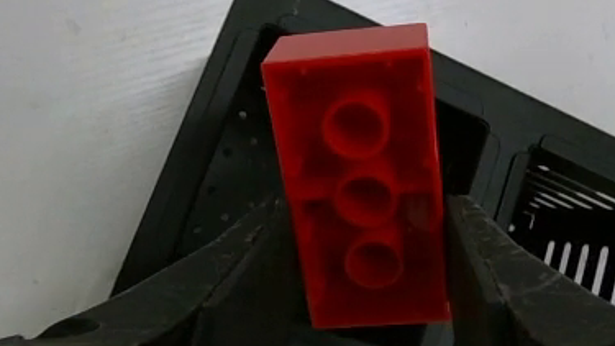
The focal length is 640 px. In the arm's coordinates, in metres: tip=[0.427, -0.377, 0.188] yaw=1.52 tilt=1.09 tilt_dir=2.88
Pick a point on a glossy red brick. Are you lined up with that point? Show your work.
Glossy red brick: at (355, 159)
Going straight down, the gripper lands at: (369, 206)
Gap right in the image ≈ -0.011 m
Gap up in the image ≈ 0.008 m
Image right, in the arm's axes = (cos(yaw), sin(yaw)) = (cos(1.52), sin(1.52)) = (0.051, 0.999)
Image up, in the arm's axes = (-sin(yaw), cos(yaw)) = (-0.999, 0.051)
Move = gap right × image right + gap up × image up = -0.011 × (0.051, 0.999) + 0.008 × (-0.999, 0.051) = (-0.009, -0.011) m
Goal = tip + move = (0.427, -0.377) + (-0.009, -0.011) = (0.418, -0.388) m
Length of the move = √((-0.009)² + (-0.011)²) = 0.014 m
Lined up (within 0.02 m)? 0.014 < 0.02, so yes
